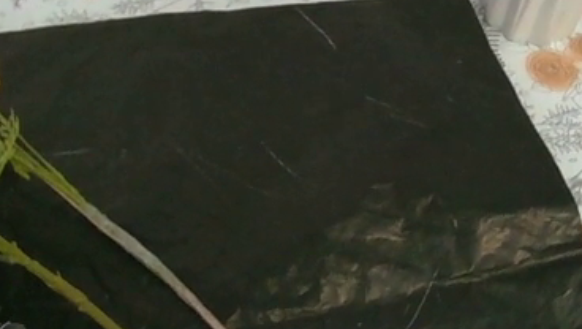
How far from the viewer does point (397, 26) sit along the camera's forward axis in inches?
20.55

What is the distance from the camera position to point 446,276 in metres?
0.408

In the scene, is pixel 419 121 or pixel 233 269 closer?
pixel 233 269

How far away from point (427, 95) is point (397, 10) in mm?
95

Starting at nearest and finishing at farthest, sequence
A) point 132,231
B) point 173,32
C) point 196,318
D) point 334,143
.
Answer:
point 196,318
point 132,231
point 334,143
point 173,32

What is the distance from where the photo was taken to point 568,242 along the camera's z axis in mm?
403

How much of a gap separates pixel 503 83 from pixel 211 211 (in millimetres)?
223

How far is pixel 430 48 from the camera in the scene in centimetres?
50.5

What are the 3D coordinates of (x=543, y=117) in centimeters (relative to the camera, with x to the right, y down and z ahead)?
(18.3, -3.4, 48.1)

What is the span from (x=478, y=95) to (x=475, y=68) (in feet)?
0.094

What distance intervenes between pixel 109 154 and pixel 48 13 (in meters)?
0.146

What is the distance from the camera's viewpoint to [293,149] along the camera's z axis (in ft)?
1.501

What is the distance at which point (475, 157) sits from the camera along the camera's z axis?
437 millimetres

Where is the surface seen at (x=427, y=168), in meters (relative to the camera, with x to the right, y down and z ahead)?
(0.089, 0.002, 0.438)

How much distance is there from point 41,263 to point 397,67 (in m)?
0.270

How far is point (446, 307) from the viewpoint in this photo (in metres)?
0.398

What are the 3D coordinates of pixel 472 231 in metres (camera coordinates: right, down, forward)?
(0.111, 0.040, 0.412)

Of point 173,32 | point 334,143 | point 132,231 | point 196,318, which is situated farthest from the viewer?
point 173,32

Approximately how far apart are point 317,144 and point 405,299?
119 millimetres

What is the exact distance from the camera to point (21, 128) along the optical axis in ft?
1.529

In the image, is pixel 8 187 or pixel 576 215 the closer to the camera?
pixel 576 215

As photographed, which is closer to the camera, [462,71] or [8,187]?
[8,187]

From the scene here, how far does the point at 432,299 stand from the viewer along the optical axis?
1.317 feet
